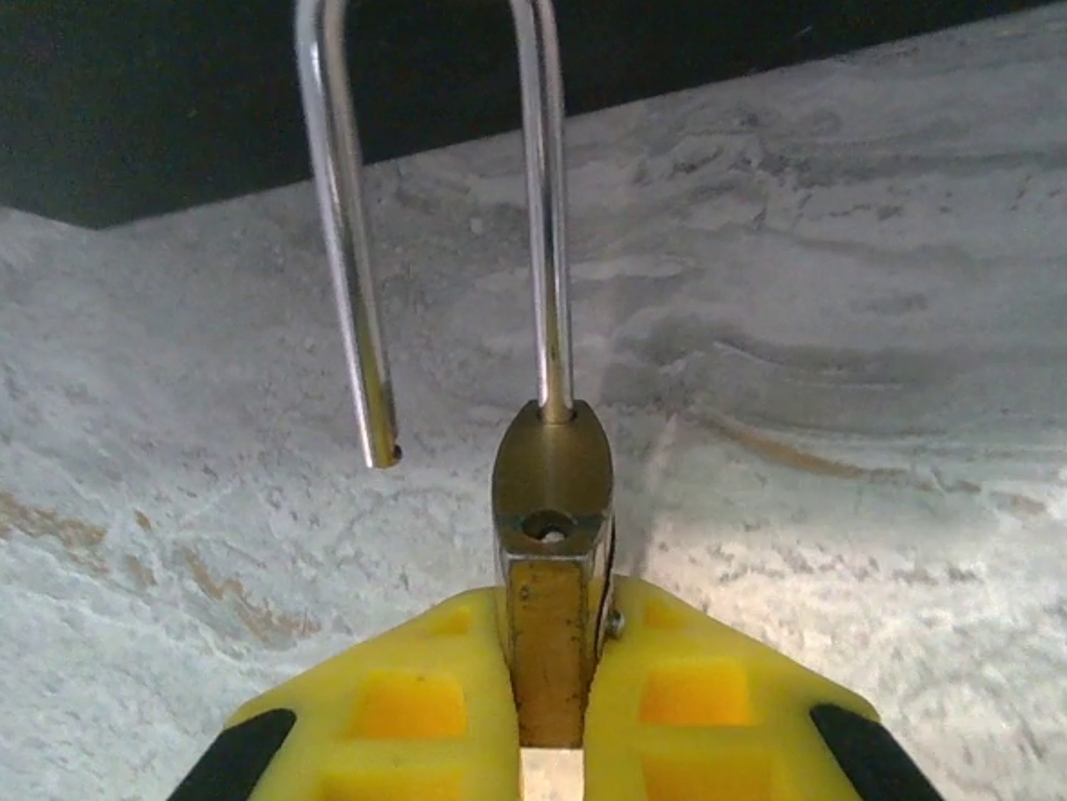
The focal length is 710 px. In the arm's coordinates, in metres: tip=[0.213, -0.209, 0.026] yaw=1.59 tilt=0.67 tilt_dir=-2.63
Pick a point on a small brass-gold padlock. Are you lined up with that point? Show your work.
Small brass-gold padlock: at (550, 531)
Going straight down, the gripper lands at: (576, 615)
Gap right in the picture ≈ 0.008 m (measured parallel to the ground, though from here the point appears left of the landing spot)
Gap up in the picture ≈ 0.016 m
Picture right, in the arm's axes = (cos(yaw), sin(yaw)) = (cos(1.59), sin(1.59)) = (-0.019, 1.000)
Picture up, in the arm's axes = (-sin(yaw), cos(yaw)) = (-1.000, -0.019)
Move = gap right · picture right + gap up · picture up = 0.008 · (-0.019, 1.000) + 0.016 · (-1.000, -0.019) = (-0.016, 0.008) m
New position = tip + move = (0.213, -0.209) + (-0.016, 0.008) = (0.197, -0.201) m
Length of the move = √((-0.016)² + 0.008²) = 0.018 m
Lined up (within 0.02 m)? 0.018 < 0.02, so yes
